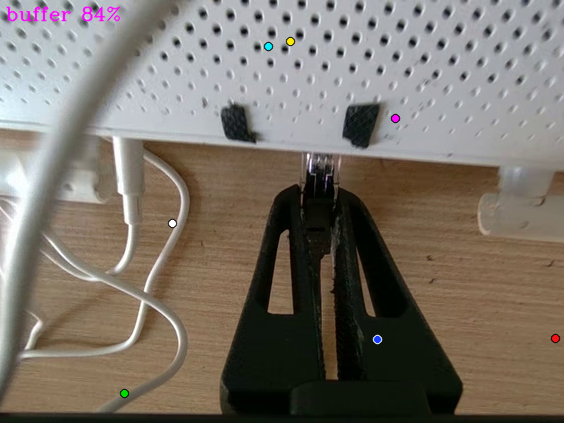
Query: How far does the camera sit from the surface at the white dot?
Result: 154 millimeters
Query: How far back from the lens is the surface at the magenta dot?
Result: 98 millimeters
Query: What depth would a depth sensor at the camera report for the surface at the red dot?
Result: 167 millimeters
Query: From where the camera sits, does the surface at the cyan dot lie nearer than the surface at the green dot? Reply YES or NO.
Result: YES
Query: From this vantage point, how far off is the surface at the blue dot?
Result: 76 millimeters
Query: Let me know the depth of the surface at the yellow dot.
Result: 92 millimeters
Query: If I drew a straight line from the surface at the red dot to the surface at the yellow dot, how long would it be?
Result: 171 millimeters
